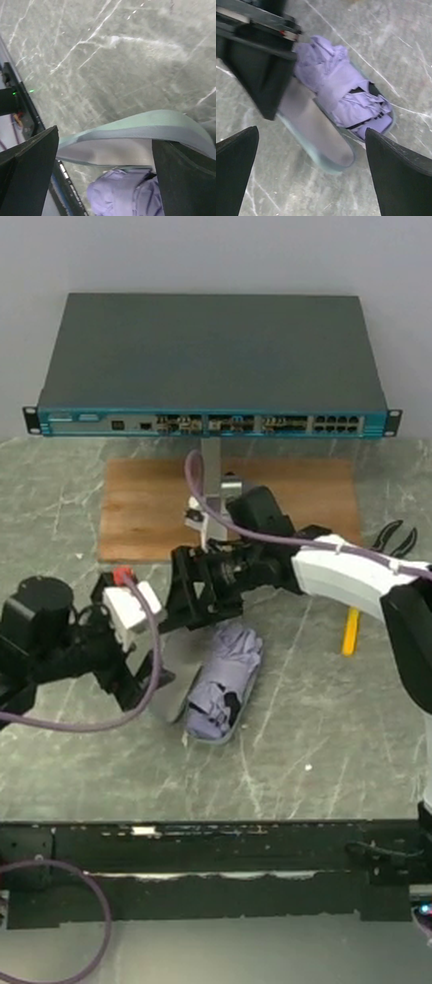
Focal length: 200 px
Robot, how far forward along the tool axis is the umbrella at x=335, y=85 from your fingertips? Round it.
Answer: 4 inches along the approach axis.
Tool tip moves 1.4 inches along its heading. Still short of the pale grey-green case at x=326, y=144 afterwards? Return a boolean.
Answer: true
Sideways adjustment for the umbrella at x=335, y=85? Round it.
Answer: Approximately 1 inch to the right.
Left or right: which way must the jaws travel to line up with the pale grey-green case at x=326, y=144?
Answer: Right, that's it.
